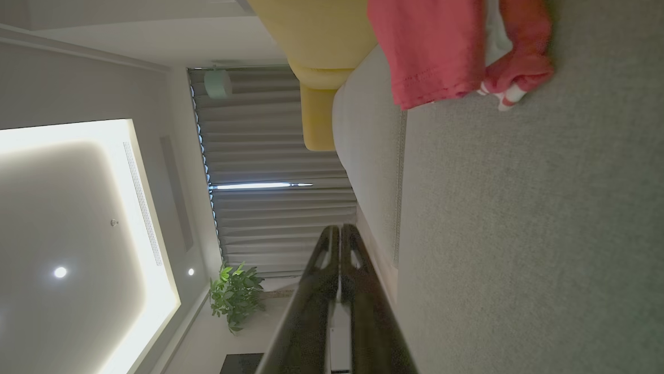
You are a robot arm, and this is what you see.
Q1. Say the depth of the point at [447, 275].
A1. approximately 0.23 metres

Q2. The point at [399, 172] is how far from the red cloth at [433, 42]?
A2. approximately 0.40 metres

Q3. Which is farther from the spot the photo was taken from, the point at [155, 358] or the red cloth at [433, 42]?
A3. the point at [155, 358]

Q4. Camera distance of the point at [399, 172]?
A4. approximately 0.57 metres

